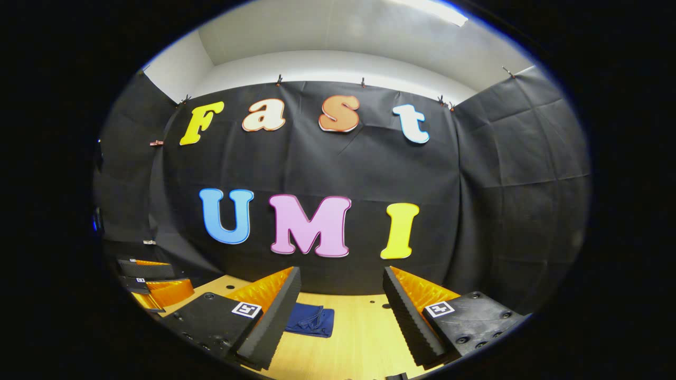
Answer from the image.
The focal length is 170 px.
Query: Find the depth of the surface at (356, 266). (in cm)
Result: 75.4
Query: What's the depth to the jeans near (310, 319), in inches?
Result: 21.1
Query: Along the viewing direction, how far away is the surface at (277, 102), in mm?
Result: 834
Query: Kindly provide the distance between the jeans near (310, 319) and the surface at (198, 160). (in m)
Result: 1.183
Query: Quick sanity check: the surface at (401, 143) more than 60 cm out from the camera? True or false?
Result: True.
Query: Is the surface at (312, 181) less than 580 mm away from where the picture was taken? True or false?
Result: False.
